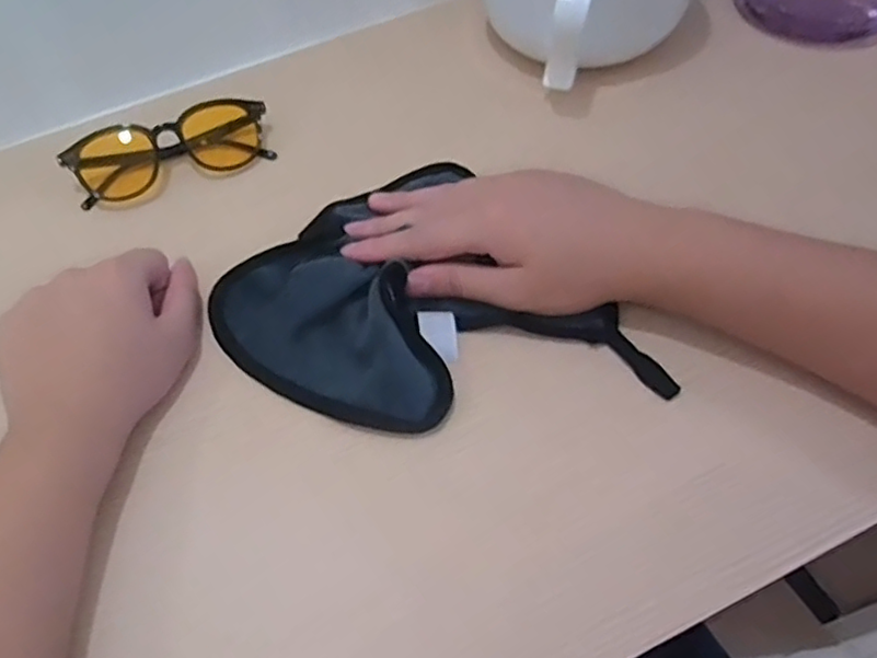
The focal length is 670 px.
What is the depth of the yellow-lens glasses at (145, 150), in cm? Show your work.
Edges: (62, 167), (265, 105)
Physical size ≈ 15.1 cm
Size in pixels = √((265 - 62)² + (167 - 105)²) = 212 px
Distance from the camera = focal length · physical size / size in pixels = 670 · 15.1 / 212 = 47.7 cm
